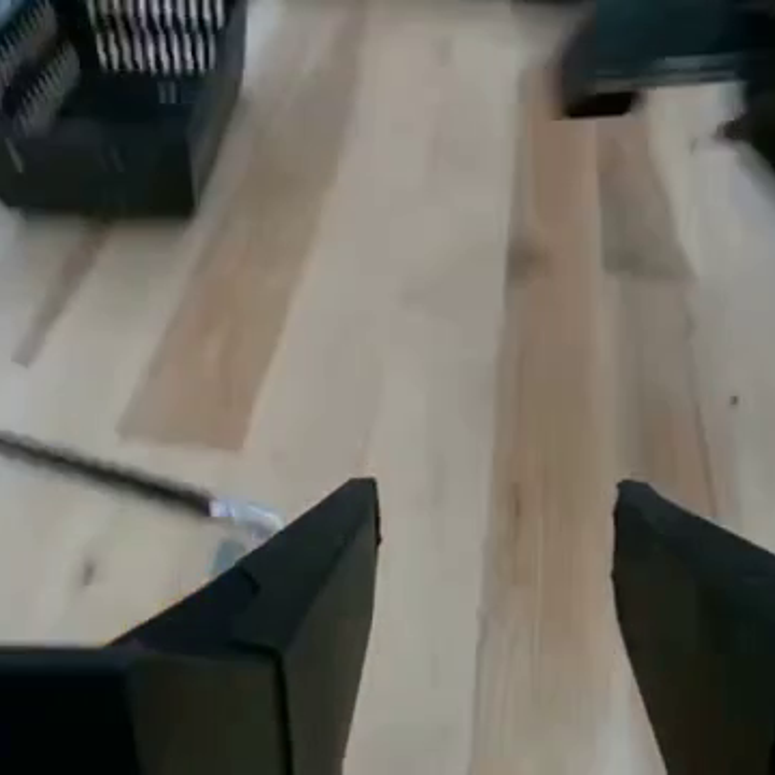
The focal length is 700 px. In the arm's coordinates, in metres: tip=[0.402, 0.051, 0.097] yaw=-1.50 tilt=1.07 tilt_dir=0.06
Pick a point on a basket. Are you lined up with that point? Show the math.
Basket: pixel (91, 95)
Spot straight below the gripper: (451, 716)
Error right in the picture: about -0.194 m
Error up in the picture: about 0.317 m
Picture right, in the arm's axes = (cos(yaw), sin(yaw)) = (cos(-1.50), sin(-1.50)) = (0.071, -0.997)
Picture up, in the arm's axes = (-sin(yaw), cos(yaw)) = (0.997, 0.071)
Move = error right * picture right + error up * picture up = -0.194 * (0.071, -0.997) + 0.317 * (0.997, 0.071) = (0.302, 0.216) m
Target = tip + move = (0.402, 0.051) + (0.302, 0.216) = (0.704, 0.267) m
Distance to move = sqrt(0.302^2 + 0.216^2) = 0.371 m
Lined up (within 0.02 m)? 0.371 >= 0.02, so no
